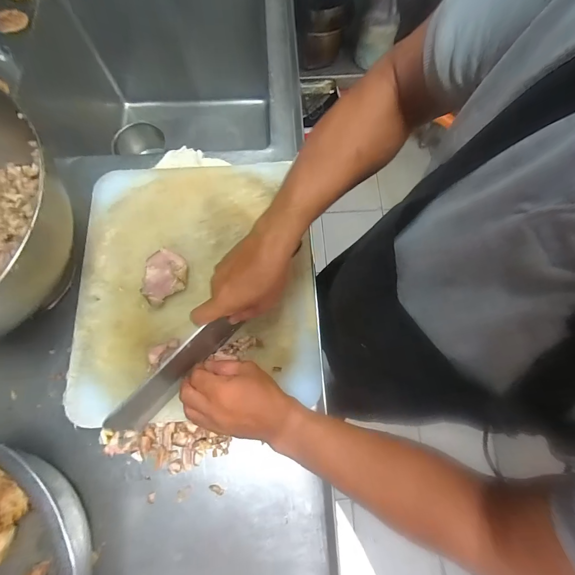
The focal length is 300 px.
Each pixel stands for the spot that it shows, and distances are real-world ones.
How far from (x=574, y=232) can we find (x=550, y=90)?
0.08 meters

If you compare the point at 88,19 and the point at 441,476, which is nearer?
the point at 441,476

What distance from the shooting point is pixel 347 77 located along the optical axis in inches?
47.85

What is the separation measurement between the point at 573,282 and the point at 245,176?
44.2 centimetres

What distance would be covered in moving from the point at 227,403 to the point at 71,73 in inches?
44.68

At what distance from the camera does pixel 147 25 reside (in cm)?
86.9

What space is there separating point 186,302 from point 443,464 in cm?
37.8

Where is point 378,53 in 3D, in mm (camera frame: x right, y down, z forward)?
(341, -877, 1141)

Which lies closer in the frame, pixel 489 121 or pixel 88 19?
pixel 489 121

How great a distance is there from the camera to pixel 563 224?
6.57 inches

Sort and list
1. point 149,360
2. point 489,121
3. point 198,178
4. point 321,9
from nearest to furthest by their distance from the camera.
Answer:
point 489,121 → point 149,360 → point 198,178 → point 321,9

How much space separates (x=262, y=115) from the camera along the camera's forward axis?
3.452 ft

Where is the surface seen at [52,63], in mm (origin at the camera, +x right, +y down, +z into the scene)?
(-676, -645, 874)

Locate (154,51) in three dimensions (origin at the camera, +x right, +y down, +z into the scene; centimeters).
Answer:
(-42.2, -75.0, 96.7)

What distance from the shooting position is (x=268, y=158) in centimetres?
58.6

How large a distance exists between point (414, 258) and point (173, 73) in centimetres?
120.4

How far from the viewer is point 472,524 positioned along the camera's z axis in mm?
268

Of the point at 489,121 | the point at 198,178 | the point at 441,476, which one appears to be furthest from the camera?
the point at 198,178

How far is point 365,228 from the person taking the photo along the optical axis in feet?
3.12

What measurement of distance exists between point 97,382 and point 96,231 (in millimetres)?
231

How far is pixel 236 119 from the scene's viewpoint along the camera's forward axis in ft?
3.43

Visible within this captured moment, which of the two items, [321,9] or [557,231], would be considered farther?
[321,9]

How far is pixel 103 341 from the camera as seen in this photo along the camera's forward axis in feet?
1.42
